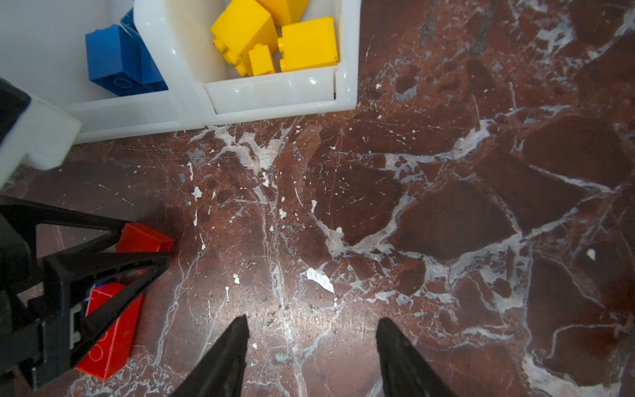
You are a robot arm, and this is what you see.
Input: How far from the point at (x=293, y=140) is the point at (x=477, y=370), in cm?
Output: 22.4 cm.
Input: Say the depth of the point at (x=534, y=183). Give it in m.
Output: 0.172 m.
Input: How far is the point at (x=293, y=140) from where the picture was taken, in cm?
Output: 19.8 cm.
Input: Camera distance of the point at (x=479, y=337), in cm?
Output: 17.2 cm.
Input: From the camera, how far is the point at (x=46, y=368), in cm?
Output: 12.0 cm.
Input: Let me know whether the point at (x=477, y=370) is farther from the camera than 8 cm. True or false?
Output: True.
